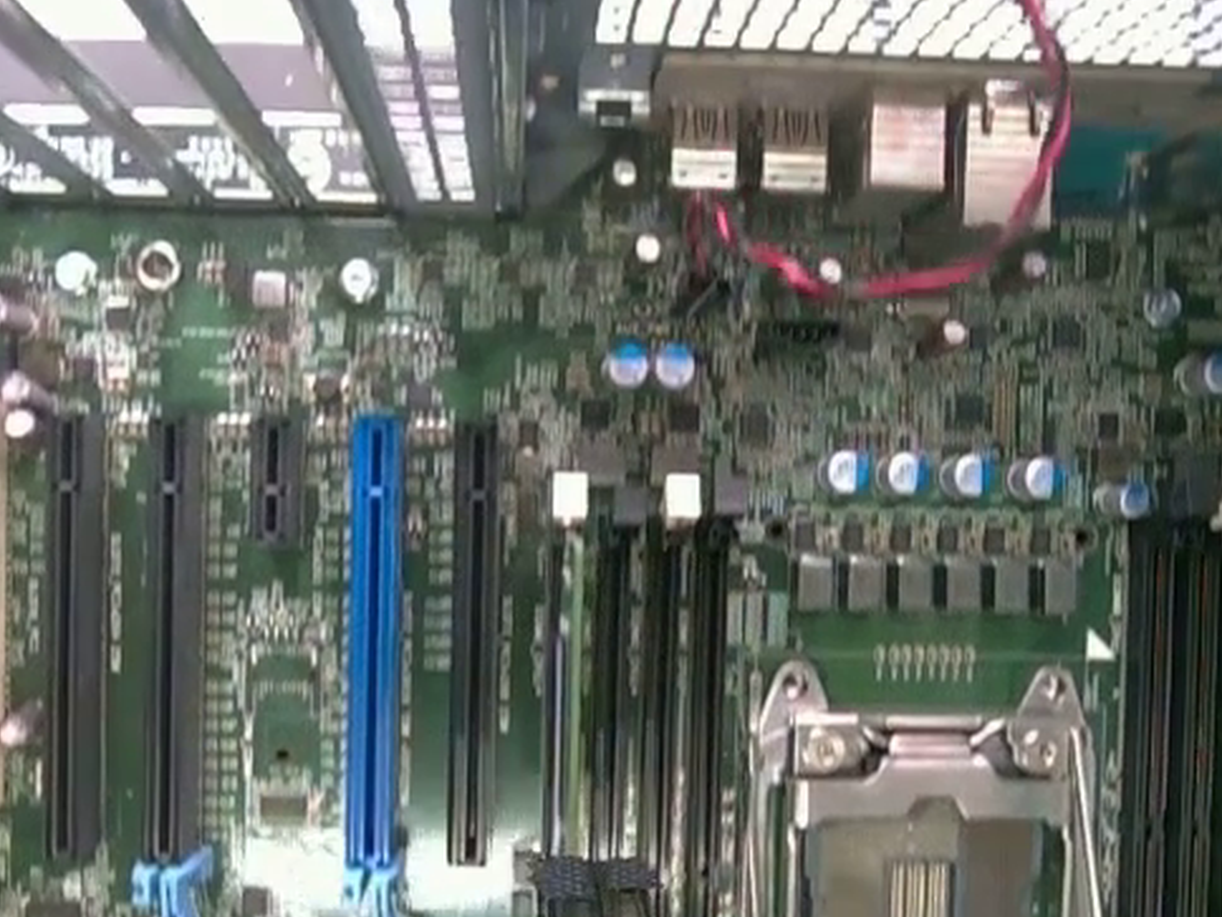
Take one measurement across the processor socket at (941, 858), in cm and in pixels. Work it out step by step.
Physical size ≈ 6.8 cm
Edge pixels: (783, 858), (1094, 858)
Size in the image = 1094 - 783 = 311 px
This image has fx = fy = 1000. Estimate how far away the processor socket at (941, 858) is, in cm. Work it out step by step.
Distance from the camera = focal length * physical size / size in the image = 1000 * 6.8 / 311 = 21.9 cm
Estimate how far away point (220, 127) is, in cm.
16.3
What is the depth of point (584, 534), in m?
0.208
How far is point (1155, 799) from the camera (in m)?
0.214
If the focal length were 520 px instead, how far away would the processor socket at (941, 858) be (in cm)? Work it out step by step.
Distance from the camera = focal length * physical size / size in the image = 520 * 6.8 / 311 = 11.4 cm
